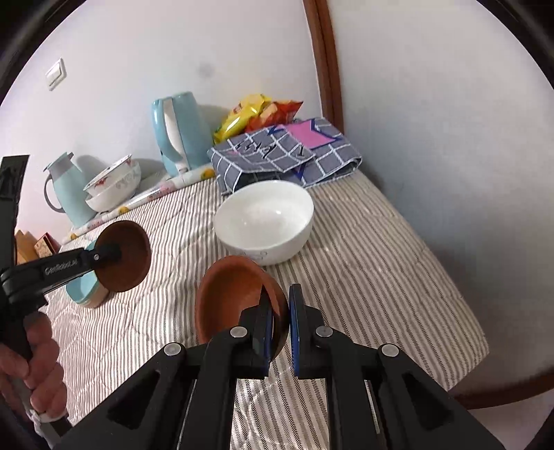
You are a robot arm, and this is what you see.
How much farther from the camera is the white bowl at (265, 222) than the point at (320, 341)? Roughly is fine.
The white bowl at (265, 222) sits 22 centimetres further back.

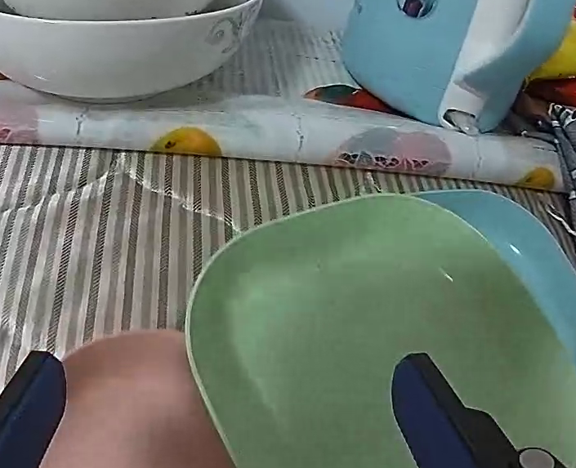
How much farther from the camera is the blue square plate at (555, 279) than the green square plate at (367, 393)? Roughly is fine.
The blue square plate at (555, 279) sits 9 centimetres further back.

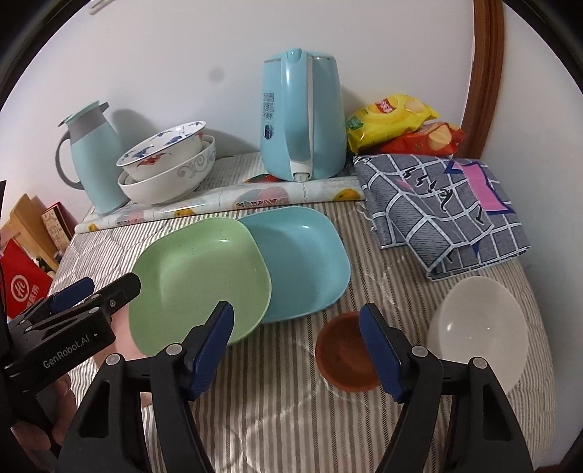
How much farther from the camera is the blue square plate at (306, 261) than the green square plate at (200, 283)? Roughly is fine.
The blue square plate at (306, 261) sits 5 centimetres further back.

